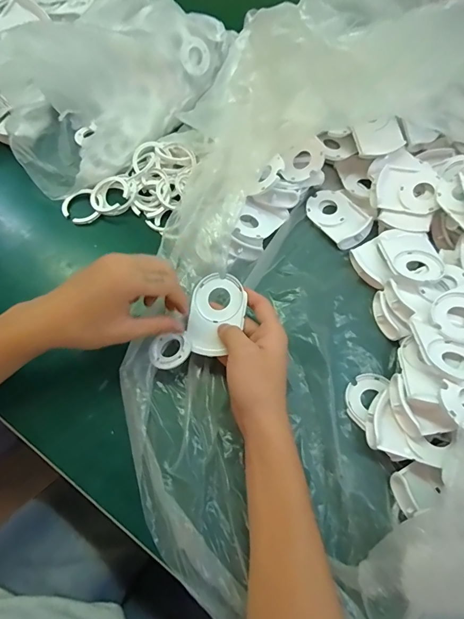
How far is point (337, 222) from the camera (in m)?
0.460
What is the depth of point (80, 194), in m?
0.459
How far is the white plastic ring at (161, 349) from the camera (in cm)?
37.0
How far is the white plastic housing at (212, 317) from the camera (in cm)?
37.8
